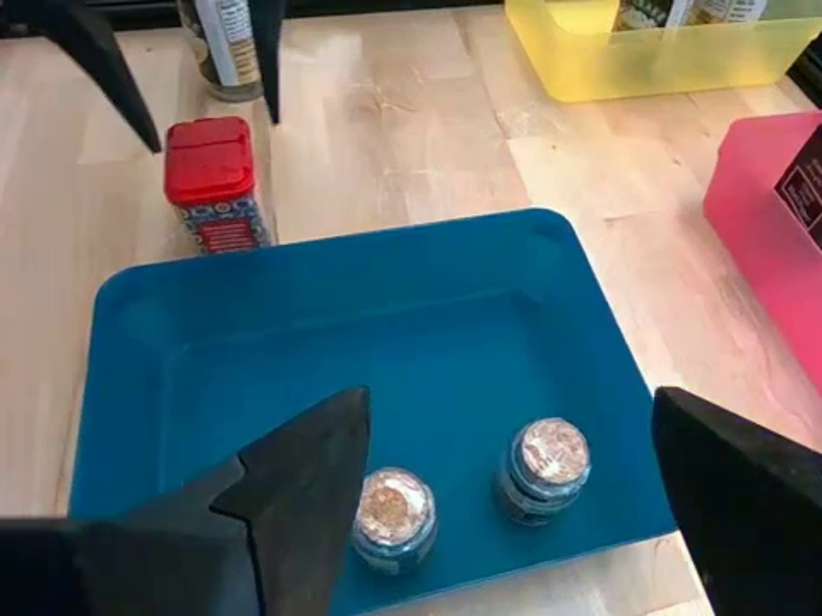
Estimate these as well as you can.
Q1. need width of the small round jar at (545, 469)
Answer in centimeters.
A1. 3.6 cm.

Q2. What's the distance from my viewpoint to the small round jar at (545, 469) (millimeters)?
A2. 244 mm.

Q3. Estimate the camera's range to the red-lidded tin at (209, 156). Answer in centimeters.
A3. 31.3 cm.

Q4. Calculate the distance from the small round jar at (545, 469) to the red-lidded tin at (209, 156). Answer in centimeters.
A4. 24.8 cm.

